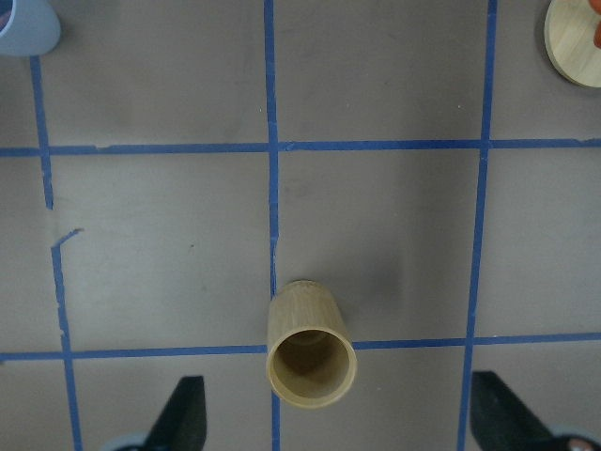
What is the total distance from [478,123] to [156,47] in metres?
0.36

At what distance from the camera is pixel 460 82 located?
474 millimetres

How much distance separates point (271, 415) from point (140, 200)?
1.006ft

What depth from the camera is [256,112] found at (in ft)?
1.54

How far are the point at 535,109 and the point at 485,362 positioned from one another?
30.9 centimetres

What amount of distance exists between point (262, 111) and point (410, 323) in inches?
12.00

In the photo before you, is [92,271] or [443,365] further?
[443,365]

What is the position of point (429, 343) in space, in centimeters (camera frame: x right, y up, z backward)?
(15.2, -14.9, -53.4)

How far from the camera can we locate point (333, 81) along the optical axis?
1.533 feet

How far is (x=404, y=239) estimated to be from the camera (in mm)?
506

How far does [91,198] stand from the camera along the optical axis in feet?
1.57

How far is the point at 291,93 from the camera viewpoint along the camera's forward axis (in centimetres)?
46.7

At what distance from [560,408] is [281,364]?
1.284 feet

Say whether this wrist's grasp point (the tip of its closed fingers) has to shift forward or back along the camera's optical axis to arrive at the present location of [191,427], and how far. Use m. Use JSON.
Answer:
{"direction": "back", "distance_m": 0.032}

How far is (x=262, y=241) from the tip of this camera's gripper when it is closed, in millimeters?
345

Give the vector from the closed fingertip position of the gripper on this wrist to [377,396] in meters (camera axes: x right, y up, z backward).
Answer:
(0.079, -0.157, -0.385)

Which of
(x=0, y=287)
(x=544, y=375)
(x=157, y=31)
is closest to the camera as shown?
(x=157, y=31)

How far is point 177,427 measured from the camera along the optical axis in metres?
0.11

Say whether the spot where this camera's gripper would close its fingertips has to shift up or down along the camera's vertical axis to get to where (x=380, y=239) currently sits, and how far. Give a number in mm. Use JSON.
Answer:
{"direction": "up", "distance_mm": 41}

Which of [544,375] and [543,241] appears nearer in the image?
[543,241]

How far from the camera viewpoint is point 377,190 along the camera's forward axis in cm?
49.3

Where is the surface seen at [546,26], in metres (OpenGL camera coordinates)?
(0.256, 0.209, -0.460)

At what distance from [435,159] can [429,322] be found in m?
0.20

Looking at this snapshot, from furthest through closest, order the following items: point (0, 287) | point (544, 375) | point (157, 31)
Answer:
point (544, 375), point (0, 287), point (157, 31)

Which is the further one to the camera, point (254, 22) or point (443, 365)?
point (443, 365)

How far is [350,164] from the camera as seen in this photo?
48.6 centimetres

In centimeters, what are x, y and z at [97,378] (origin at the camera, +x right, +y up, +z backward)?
(-25.0, -18.7, -51.9)
